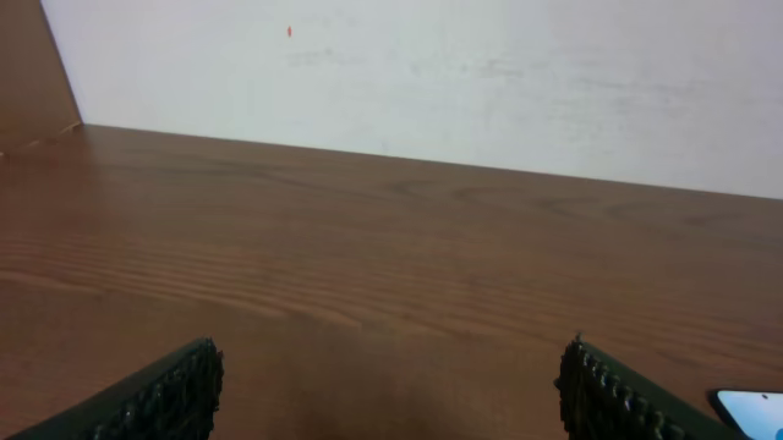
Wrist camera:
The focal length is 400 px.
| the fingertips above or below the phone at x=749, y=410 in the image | Above |
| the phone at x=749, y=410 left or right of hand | Right |
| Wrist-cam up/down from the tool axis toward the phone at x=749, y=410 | Down |
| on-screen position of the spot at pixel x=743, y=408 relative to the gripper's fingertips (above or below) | Below |
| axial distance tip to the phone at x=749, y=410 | 116 millimetres |
